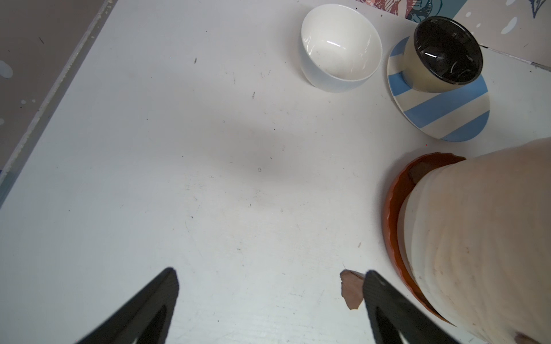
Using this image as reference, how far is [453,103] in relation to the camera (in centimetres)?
34.5

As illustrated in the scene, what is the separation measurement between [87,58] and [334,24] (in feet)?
1.177

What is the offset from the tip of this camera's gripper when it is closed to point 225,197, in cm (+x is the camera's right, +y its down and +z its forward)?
(-6.2, -1.4, 16.0)

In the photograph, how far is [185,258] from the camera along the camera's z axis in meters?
0.233

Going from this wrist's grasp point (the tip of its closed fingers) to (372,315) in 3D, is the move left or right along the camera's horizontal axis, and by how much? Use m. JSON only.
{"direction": "right", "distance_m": 0.047}

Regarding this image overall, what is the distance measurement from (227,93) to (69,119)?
0.205 m

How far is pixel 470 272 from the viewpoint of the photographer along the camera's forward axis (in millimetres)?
179

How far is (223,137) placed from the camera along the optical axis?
0.274 meters

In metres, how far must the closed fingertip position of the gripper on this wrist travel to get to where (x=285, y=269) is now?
0.167

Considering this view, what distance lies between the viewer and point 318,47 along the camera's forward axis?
0.995 feet

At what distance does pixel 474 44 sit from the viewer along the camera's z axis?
298mm

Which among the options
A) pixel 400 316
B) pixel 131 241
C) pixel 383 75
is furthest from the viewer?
pixel 383 75

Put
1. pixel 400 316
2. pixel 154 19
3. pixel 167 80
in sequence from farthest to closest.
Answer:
1. pixel 154 19
2. pixel 167 80
3. pixel 400 316

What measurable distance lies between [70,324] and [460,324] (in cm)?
41.3

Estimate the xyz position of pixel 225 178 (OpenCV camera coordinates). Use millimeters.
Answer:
(-63, 13, 261)

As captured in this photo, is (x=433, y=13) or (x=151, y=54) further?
(x=433, y=13)

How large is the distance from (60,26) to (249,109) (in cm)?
30.8

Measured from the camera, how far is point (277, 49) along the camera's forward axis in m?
0.321

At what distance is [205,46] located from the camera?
0.995 feet

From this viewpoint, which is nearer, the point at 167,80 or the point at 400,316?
the point at 400,316

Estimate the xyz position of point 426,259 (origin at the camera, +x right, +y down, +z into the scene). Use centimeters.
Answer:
(17.8, 9.9, 22.3)

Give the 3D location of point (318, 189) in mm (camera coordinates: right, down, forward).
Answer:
(67, 28, 276)

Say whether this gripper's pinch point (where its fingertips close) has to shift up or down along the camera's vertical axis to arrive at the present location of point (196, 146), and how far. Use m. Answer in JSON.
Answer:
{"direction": "up", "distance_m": 0.078}

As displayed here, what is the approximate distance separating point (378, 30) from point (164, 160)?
429mm

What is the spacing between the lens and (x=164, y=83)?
280mm

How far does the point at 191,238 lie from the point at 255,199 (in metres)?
0.091

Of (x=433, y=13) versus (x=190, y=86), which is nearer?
(x=190, y=86)
